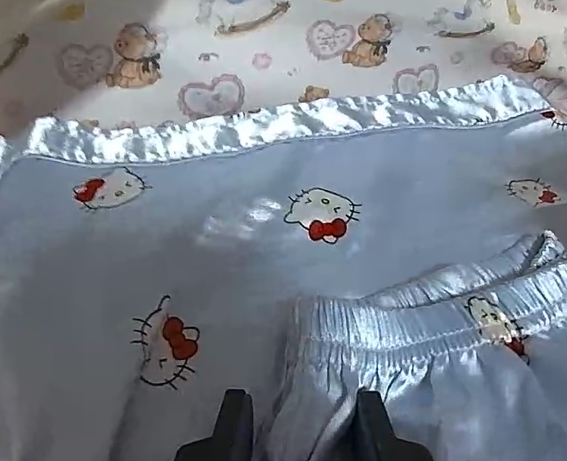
50 millimetres: is point 3,375 farther than that from the camera?
(A) No (B) Yes
(B) Yes

which is nearer, point 380,267 or point 275,157
(A) point 275,157 (B) point 380,267
(B) point 380,267

What's the depth to point 398,348?
(A) 125 millimetres (B) 85 millimetres
(A) 125 millimetres

Which would the camera see as farther away: point 236,326 or point 423,20?
(A) point 236,326 (B) point 423,20
(B) point 423,20

